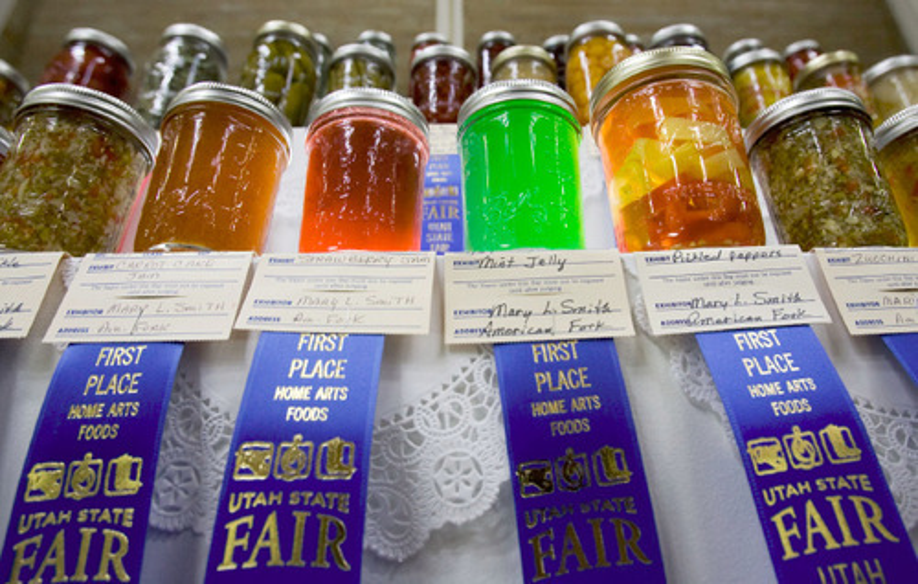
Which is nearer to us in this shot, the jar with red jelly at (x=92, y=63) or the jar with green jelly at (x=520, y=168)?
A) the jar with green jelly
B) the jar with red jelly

A

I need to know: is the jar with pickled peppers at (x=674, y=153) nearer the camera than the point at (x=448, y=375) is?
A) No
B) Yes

A

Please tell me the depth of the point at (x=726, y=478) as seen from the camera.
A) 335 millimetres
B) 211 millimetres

A

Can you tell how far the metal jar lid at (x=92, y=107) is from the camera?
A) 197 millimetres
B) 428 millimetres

B

